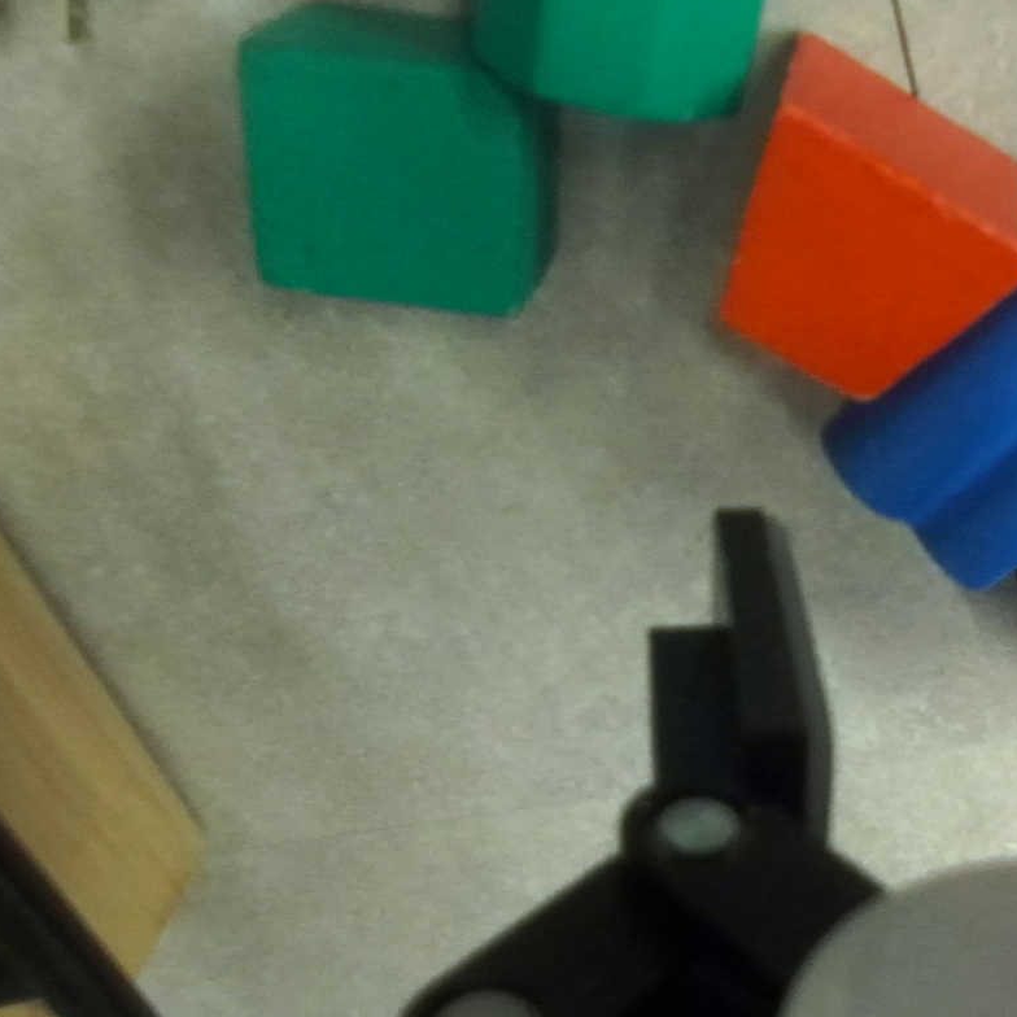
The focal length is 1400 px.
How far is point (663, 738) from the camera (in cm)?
12.2
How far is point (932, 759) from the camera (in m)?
0.278
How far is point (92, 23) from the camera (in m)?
0.220
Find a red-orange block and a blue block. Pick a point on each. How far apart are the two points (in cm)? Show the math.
Red-orange block: pixel (890, 239), depth ≈ 18.0 cm
Blue block: pixel (994, 448), depth ≈ 19.9 cm
Gap across the image ≈ 3.1 cm
Depth gap = 19.9 - 18.0 = 1.9 cm
Distance = √(gap across the image² + depth gap²) = √(3.1² + 1.9²) = 3.6 cm
